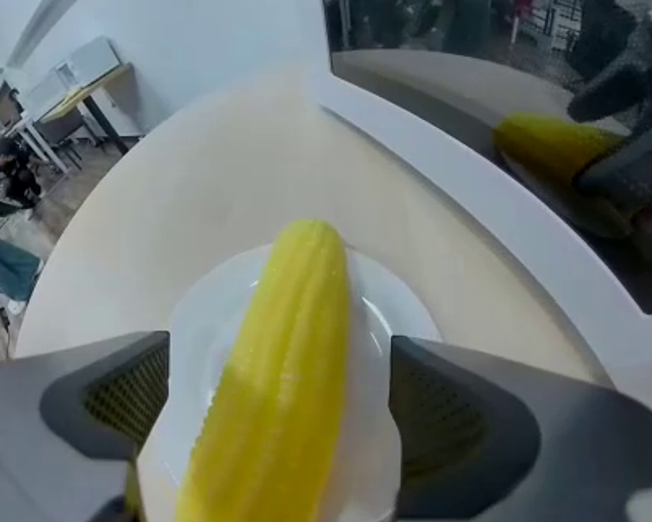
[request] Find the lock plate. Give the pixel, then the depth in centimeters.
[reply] not visible
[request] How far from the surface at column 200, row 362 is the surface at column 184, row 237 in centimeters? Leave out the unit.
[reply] 10.5
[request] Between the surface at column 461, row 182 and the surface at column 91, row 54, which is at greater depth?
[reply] surface at column 91, row 54
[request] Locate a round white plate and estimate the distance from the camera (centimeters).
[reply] column 368, row 440, 10.9 centimeters
